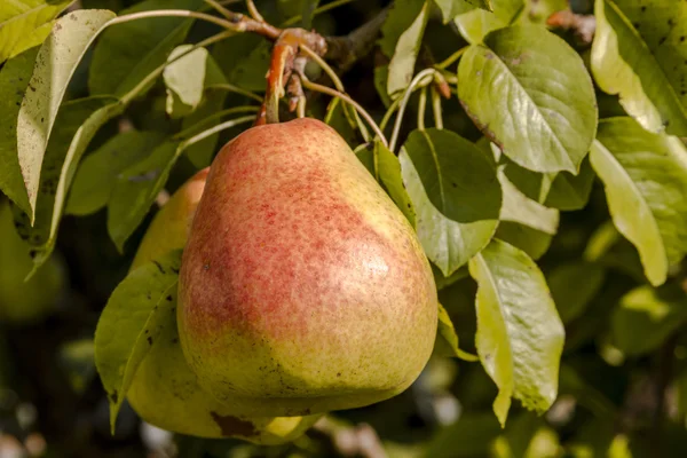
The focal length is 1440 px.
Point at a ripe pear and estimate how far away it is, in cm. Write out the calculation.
Location: (301, 278)
Edge pixels: (262, 127), (336, 409)
Span in the image = √((336 - 262)² + (409 - 127)²) = 292 px
Real span ≈ 8.6 cm
Distance from the camera = focal length · real span / span in the image = 1440 · 8.6 / 292 = 42.4 cm
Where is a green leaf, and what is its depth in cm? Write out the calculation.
Location: (52, 89)
Edge pixels: (31, 220), (81, 9)
Span in the image = √((81 - 31)² + (220 - 9)²) = 217 px
Real span ≈ 6.6 cm
Distance from the camera = focal length · real span / span in the image = 1440 · 6.6 / 217 = 43.8 cm
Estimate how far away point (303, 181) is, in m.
0.44
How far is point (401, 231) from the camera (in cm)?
43.6
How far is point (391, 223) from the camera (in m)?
0.43
